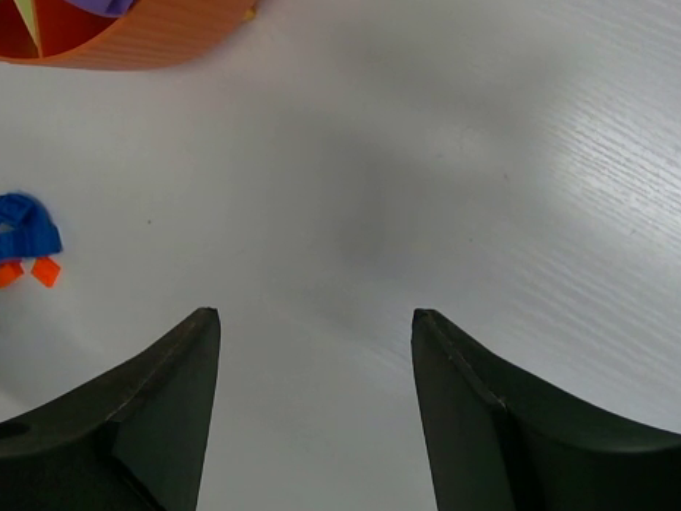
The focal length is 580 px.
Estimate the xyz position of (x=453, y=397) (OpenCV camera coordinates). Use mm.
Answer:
(20, 25, 104)

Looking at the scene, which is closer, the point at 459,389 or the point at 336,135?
the point at 459,389

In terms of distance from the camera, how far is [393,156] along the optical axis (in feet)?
0.877

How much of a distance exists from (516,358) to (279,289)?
0.398 feet

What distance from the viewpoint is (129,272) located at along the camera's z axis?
0.326 metres

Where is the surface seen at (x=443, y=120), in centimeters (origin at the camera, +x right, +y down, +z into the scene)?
(4.6, -6.1, 25.7)

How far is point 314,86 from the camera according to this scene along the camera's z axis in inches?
10.63

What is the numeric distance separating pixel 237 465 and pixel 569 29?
0.925ft

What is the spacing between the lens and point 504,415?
0.081 metres

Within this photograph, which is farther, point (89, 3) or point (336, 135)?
point (336, 135)

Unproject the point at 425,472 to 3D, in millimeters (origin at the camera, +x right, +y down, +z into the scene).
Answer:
(44, 111, 299)

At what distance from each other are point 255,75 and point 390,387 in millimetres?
170

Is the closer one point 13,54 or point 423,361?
point 423,361

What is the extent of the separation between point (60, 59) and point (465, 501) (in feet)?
0.631

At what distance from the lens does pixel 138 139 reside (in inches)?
11.97

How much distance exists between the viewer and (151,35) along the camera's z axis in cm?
20.6

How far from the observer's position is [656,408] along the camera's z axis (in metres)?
0.258

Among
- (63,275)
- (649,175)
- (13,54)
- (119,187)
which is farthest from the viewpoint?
(63,275)

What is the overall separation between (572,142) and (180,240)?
20.1 centimetres

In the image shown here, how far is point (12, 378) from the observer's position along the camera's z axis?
0.372 m

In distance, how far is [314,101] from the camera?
272 millimetres

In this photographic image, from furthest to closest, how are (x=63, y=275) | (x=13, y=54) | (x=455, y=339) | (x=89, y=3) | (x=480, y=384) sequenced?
(x=63, y=275), (x=13, y=54), (x=89, y=3), (x=455, y=339), (x=480, y=384)

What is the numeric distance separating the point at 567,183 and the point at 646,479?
0.719 ft
